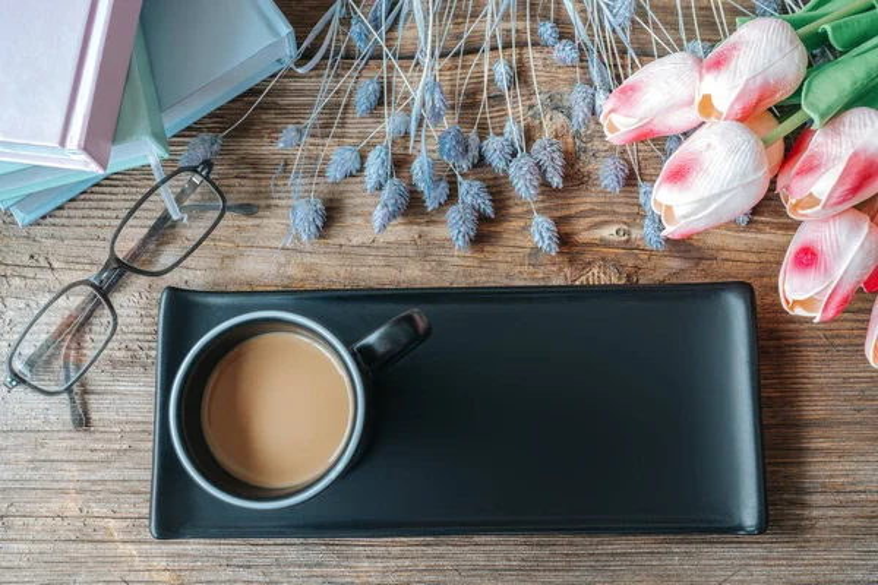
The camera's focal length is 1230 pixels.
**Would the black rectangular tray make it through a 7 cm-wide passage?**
No.

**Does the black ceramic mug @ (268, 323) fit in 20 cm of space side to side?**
Yes.

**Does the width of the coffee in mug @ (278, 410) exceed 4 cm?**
Yes.

